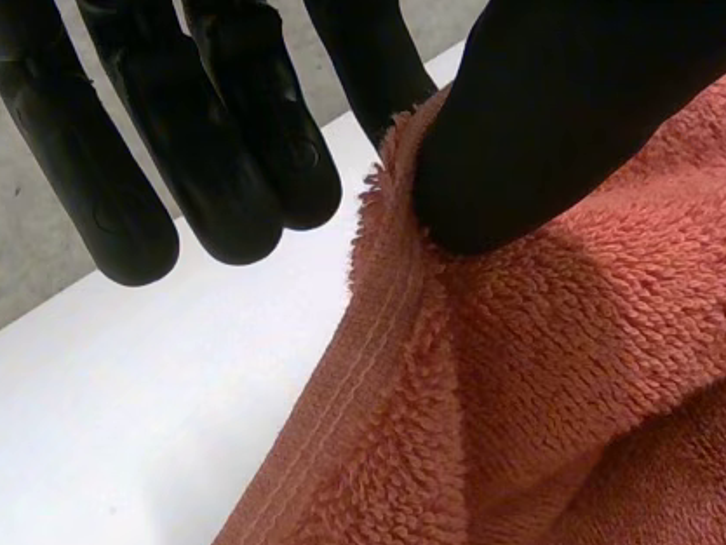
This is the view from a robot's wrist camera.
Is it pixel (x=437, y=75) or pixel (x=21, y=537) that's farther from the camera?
pixel (x=437, y=75)
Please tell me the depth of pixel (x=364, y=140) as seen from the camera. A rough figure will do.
roughly 61 centimeters
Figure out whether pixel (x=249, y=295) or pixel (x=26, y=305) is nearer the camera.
pixel (x=249, y=295)
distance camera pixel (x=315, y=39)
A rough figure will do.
roughly 70 centimeters
